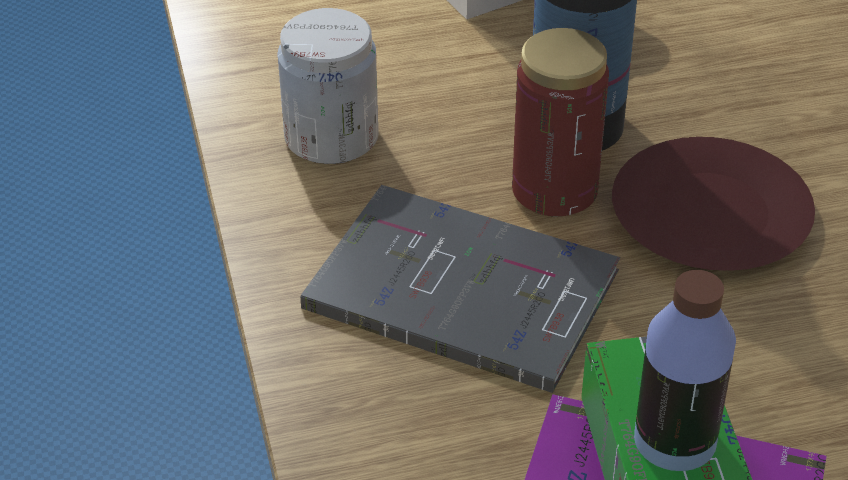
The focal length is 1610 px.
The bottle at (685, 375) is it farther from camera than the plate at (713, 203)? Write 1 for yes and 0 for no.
0

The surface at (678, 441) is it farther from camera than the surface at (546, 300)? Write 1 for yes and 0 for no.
0

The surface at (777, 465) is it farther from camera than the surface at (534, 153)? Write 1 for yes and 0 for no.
0

